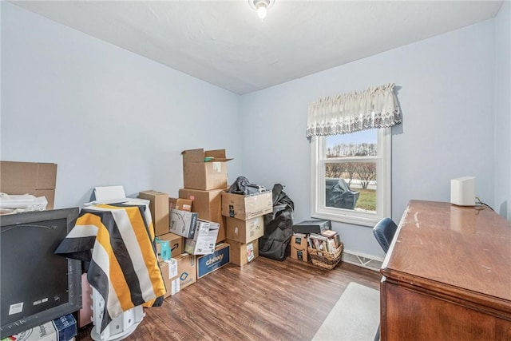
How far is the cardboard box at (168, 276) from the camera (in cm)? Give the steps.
Endpoints: (166, 260), (171, 295)
Real size ≈ 33.4 cm
Size in the image = sqrt((171 - 166)^2 + (295 - 260)^2) = 35 px
Focal length ≈ 210 px
Depth = focal length * real size / size in the image = 210 * 33.4 / 35 = 200.4 cm
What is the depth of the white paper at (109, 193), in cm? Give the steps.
Endpoints: (94, 194), (125, 191)
Real size ≈ 29.3 cm
Size in the image = sqrt((125 - 94)^2 + (194 - 191)^2) = 31 px
Depth = focal length * real size / size in the image = 210 * 29.3 / 31 = 198.5 cm
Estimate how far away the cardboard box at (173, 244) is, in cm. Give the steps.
Endpoints: (165, 233), (182, 253)
Real size ≈ 26.9 cm
Size in the image = sqrt((182 - 165)^2 + (253 - 233)^2) = 26 px
Depth = focal length * real size / size in the image = 210 * 26.9 / 26 = 217.3 cm
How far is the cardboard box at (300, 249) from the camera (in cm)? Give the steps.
Endpoints: (299, 233), (299, 260)
Real size ≈ 34.9 cm
Size in the image = 260 - 233 = 27 px
Depth = focal length * real size / size in the image = 210 * 34.9 / 27 = 271.4 cm
